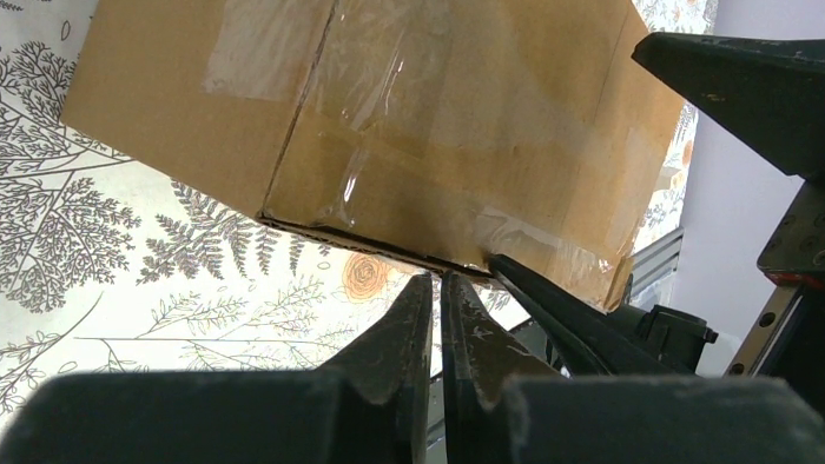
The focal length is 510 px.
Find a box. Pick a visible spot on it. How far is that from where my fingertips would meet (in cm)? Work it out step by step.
Where the fingertips would meet: at (441, 286), depth: about 14.9 cm
Box: at (382, 84), depth: about 11.1 cm
Ahead = object depth - fingertip depth = 11.1 - 14.9 = -3.8 cm
Right of the fingertips: about -1.2 cm
Down from the fingertips: about -4.9 cm
Straight-line distance = sqrt(ahead^2 + right^2 + down^2) = sqrt((-3.8)^2 + (-1.2)^2 + (-4.9)^2) = 6.3 cm
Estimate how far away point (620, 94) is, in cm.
19.3
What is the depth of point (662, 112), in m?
0.227
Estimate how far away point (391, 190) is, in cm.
12.1
